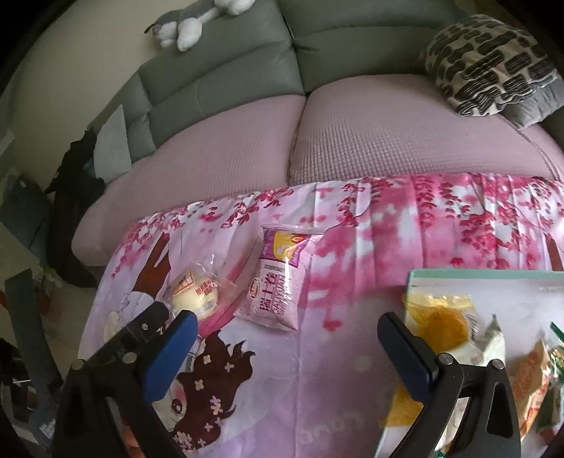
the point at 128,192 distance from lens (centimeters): 62
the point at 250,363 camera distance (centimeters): 19
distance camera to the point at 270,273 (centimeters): 19
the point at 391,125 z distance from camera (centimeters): 31
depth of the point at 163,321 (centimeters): 15
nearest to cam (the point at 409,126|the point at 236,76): point at 409,126
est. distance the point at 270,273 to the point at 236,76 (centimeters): 83
